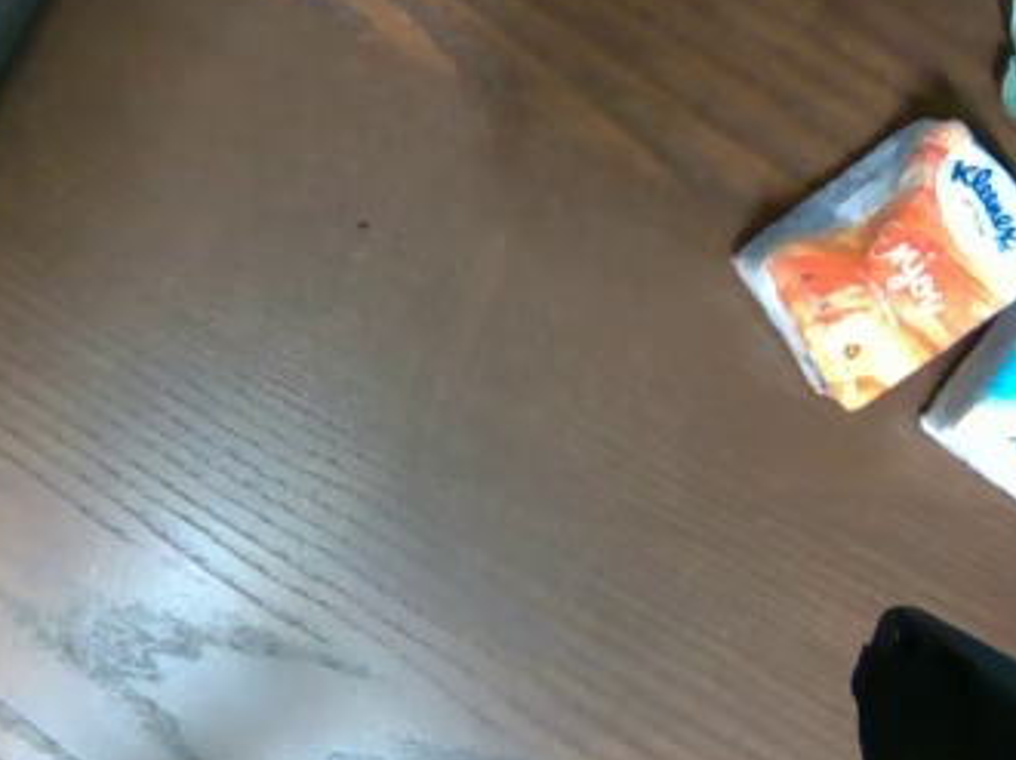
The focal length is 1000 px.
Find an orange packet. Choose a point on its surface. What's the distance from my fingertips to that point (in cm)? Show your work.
Where the fingertips would meet: at (354, 670), depth ≈ 9.5 cm
Orange packet: at (906, 250), depth ≈ 27.2 cm
Forward = object depth - fingertip depth = 27.2 - 9.5 = 17.7 cm
Right of the fingertips ≈ 14.9 cm
Down from the fingertips ≈ -5.2 cm
Total distance = √(forward² + right² + down²) = √(17.7² + 14.9² + (-5.2)²) = 23.7 cm
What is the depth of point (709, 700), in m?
0.31
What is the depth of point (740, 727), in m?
0.31
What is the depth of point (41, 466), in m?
0.32
